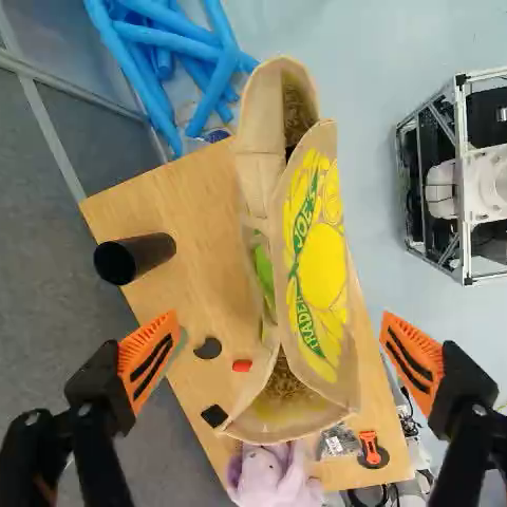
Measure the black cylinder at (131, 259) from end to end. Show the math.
Real size ≈ 16.4 cm
Endpoints: (95, 266), (174, 253)
Size in pixels = sqrt((174 - 95)^2 + (266 - 253)^2) = 80 px
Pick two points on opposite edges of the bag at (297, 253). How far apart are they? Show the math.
Real size ≈ 44.4 cm
Endpoints: (288, 439), (306, 73)
Size in pixels = sqrt((306 - 288)^2 + (439 - 73)^2) = 366 px
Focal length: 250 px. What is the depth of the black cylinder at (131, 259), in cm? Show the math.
Distance from the camera = focal length * real size / size in pixels = 250 * 16.4 / 80 = 51.2 cm
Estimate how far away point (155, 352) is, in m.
0.146
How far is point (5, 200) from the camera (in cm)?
51.8
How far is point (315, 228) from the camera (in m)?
0.453
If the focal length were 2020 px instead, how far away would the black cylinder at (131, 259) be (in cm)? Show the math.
Distance from the camera = focal length * real size / size in pixels = 2020 * 16.4 / 80 = 414.1 cm
